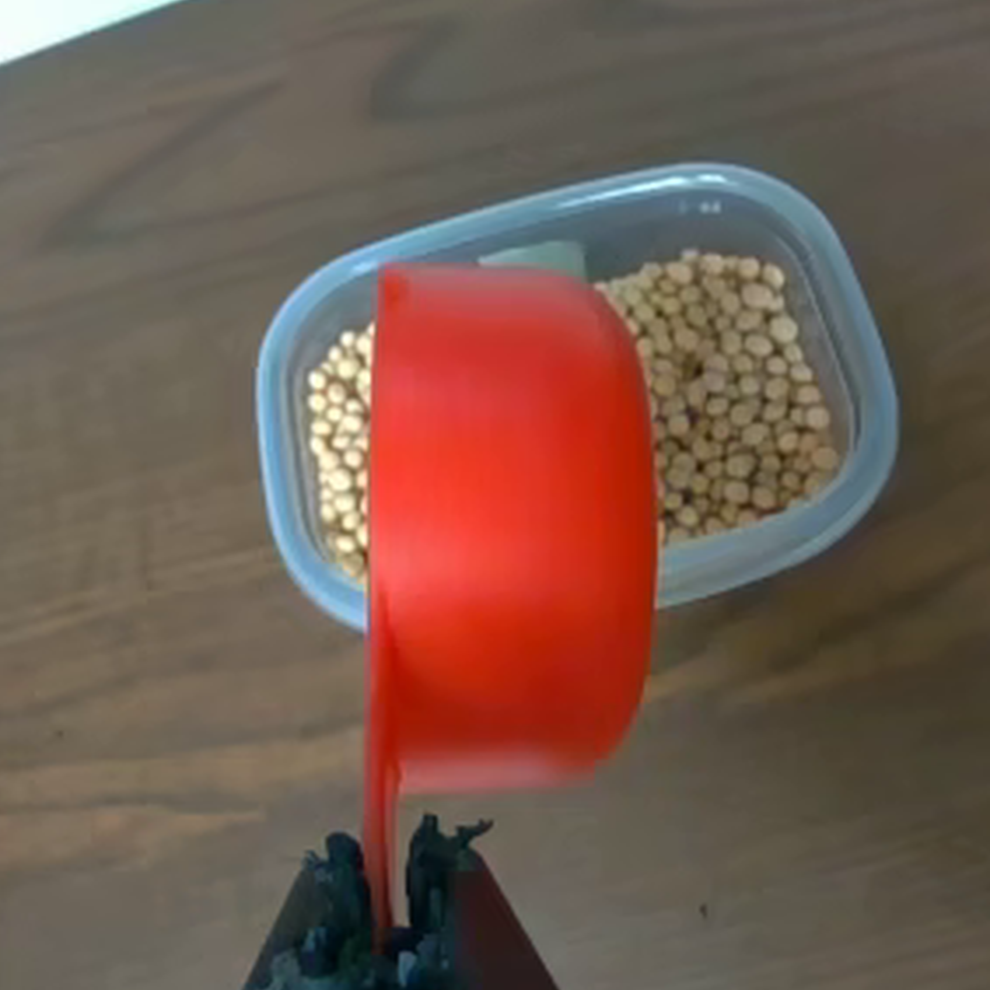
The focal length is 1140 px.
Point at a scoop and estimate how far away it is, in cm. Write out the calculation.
Pixel: (515, 491)
Edges: (368, 596), (651, 602)
Size in the image = sqrt((651 - 368)**2 + (602 - 596)**2) = 283 px
Real size ~ 2.6 cm
Distance from the camera = focal length * real size / size in the image = 1140 * 2.6 / 283 = 10.5 cm
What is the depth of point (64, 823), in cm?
35.9
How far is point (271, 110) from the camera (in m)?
0.449
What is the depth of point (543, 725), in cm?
10.2
